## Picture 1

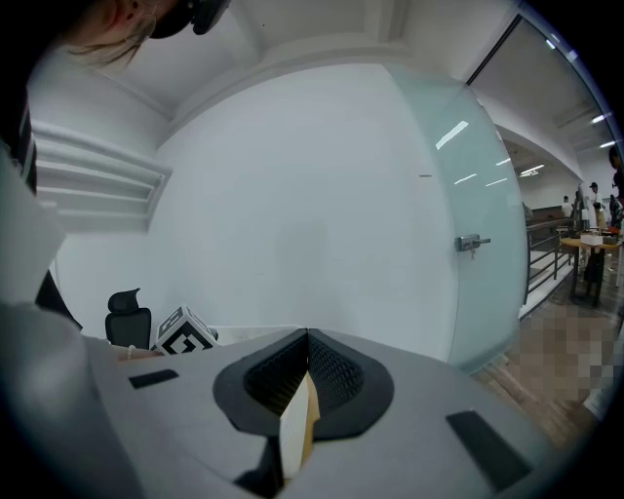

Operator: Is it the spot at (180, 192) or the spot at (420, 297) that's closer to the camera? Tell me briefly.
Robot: The spot at (420, 297) is in front.
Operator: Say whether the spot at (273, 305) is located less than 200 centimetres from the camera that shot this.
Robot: Yep
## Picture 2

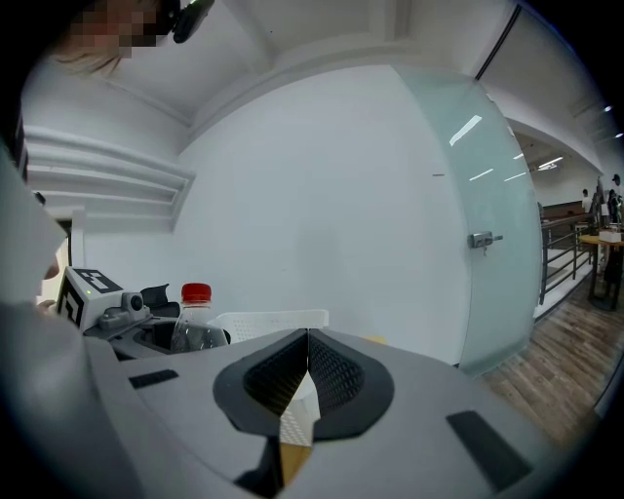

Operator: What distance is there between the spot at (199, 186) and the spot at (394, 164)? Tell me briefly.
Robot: Somewhere around 156.0 centimetres.
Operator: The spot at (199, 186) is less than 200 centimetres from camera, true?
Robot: Yep
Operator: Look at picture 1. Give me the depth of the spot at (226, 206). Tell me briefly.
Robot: Close to 85.0 centimetres.
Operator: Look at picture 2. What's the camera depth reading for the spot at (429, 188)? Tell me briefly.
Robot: It's about 66.8 centimetres away.
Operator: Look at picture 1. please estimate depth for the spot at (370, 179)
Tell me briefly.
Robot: Looks like 71.3 centimetres.
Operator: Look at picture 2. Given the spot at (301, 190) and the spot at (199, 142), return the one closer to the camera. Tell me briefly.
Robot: Going with the spot at (301, 190).
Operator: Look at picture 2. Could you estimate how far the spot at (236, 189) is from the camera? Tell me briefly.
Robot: Approximately 98.7 centimetres.
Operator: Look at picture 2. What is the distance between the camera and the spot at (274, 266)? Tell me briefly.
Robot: The camera is 95.5 centimetres from the spot at (274, 266).
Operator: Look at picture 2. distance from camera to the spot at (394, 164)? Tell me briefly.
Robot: Depth: 70.8 centimetres.
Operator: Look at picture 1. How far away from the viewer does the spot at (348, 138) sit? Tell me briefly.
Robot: Roughly 70.7 centimetres.
